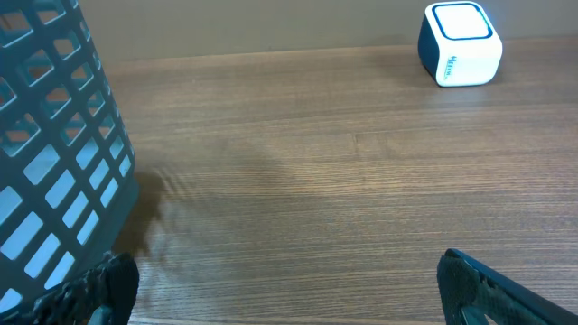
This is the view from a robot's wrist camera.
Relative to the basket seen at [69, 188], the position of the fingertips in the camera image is lower.
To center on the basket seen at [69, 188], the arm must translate left.
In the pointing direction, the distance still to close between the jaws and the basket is 10.9 cm.
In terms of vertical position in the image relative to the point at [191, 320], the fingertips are further up.
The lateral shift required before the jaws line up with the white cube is 24.3 cm to the right.
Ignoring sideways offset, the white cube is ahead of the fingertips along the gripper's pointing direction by 37.5 cm.
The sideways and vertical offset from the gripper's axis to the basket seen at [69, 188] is 15.9 cm to the left and 3.7 cm down.
